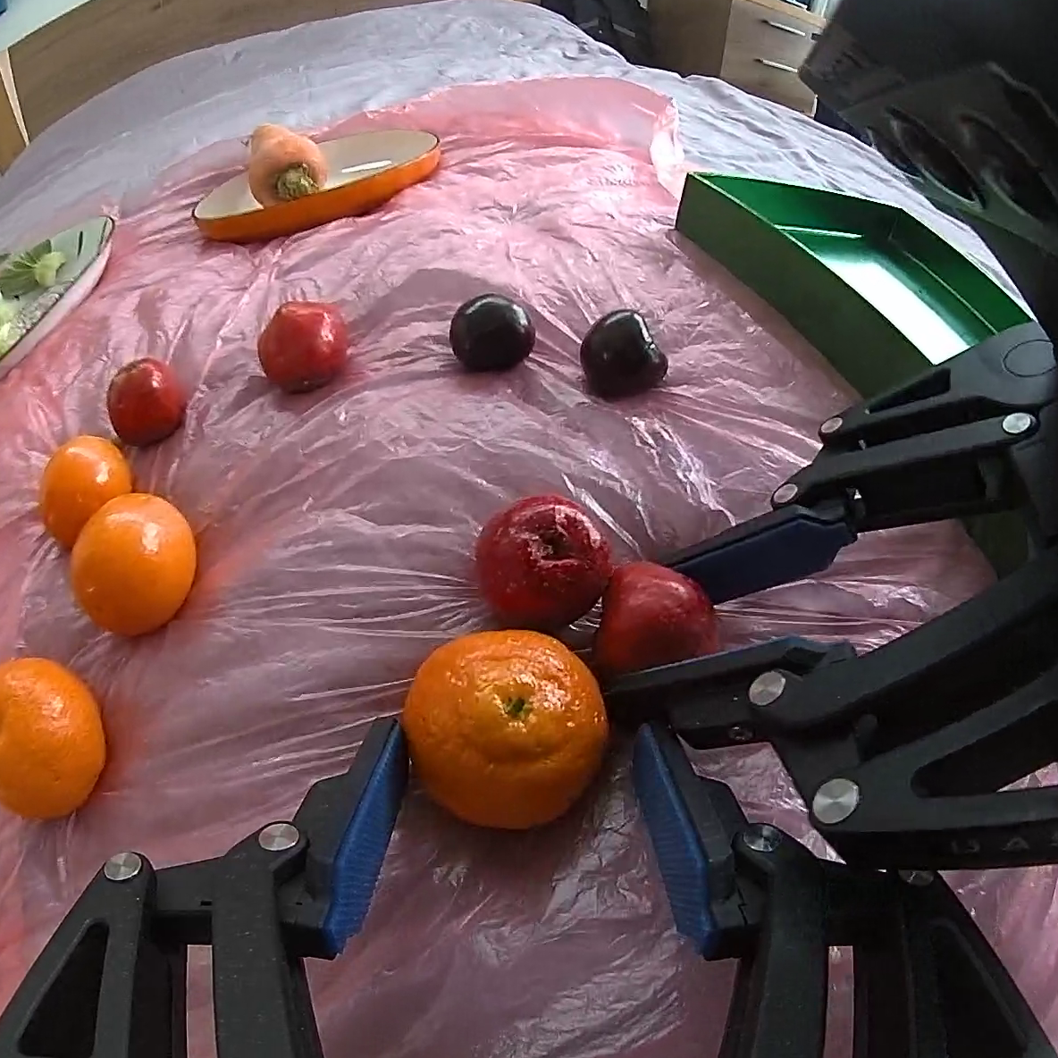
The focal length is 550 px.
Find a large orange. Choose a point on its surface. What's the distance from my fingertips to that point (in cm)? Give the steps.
Where the fingertips would meet: pixel (514, 733), depth: about 13.1 cm
Large orange: pixel (506, 722), depth: about 9.8 cm
Forward = object depth - fingertip depth = 9.8 - 13.1 = -3.3 cm
Right of the fingertips: about -0.1 cm
Down from the fingertips: about -1.1 cm
Straight-line distance = sqrt(forward^2 + right^2 + down^2) = sqrt((-3.3)^2 + (-0.1)^2 + (-1.1)^2) = 3.5 cm
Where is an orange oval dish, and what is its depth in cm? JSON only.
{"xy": [357, 170], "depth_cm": 27.3}
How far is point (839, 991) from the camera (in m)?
0.086
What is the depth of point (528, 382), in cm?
16.6
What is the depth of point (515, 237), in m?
0.209
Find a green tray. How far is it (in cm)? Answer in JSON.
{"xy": [888, 303], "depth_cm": 22.3}
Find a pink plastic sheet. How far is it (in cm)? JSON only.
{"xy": [521, 993], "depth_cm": 8.9}
